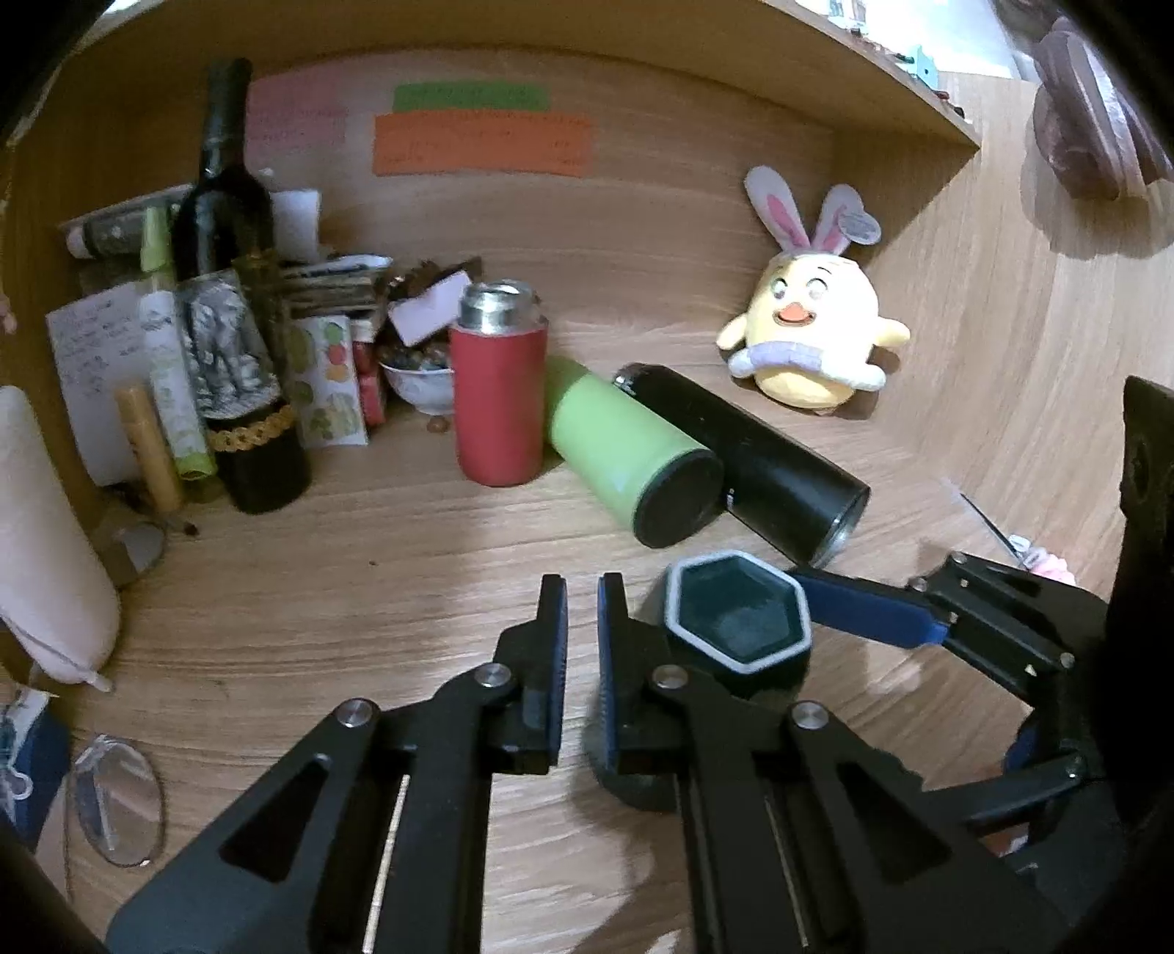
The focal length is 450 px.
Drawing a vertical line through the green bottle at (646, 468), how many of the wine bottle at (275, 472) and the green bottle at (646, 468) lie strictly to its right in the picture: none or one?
none
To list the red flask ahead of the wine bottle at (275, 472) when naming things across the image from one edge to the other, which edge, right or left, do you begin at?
right
